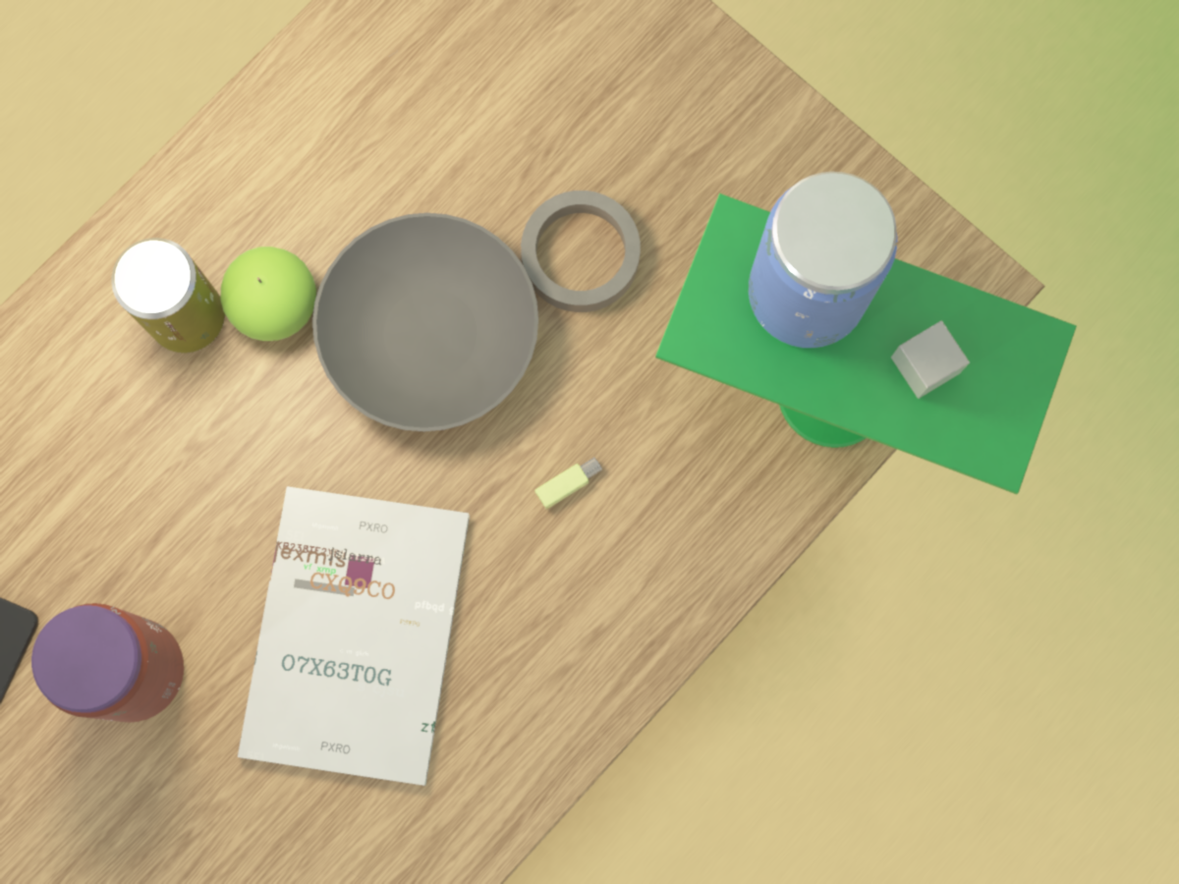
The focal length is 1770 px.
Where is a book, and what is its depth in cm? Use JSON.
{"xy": [355, 635], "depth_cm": 144.0}
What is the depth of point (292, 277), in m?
1.44
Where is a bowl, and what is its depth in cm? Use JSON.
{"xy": [425, 321], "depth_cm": 149.7}
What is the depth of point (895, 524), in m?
2.24
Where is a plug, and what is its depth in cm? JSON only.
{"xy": [567, 482], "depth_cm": 146.2}
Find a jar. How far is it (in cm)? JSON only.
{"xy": [821, 258], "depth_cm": 116.3}
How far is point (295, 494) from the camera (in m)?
1.46
